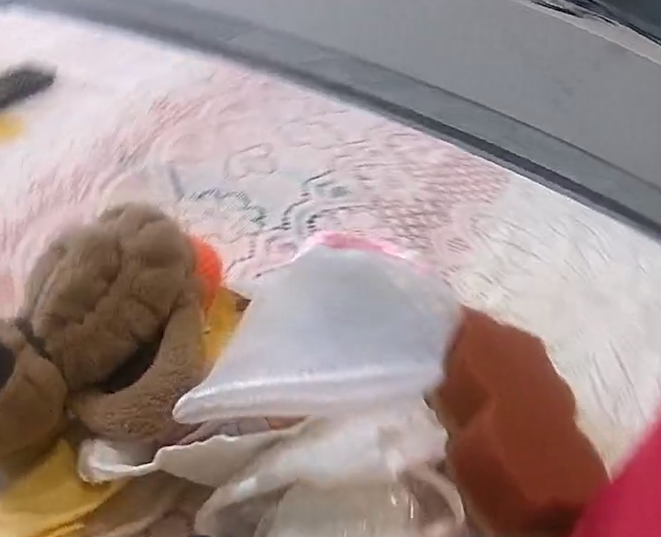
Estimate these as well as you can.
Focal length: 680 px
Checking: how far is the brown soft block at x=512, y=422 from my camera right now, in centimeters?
Somewhere near 29.7 centimeters.
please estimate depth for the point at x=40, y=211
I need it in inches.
Somewhere near 16.6 inches.
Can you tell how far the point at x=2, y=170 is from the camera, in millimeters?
I'd say 454 millimeters.
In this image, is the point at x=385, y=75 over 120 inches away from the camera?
no
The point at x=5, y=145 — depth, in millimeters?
Maybe 483 millimeters.
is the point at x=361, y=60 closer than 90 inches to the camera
yes
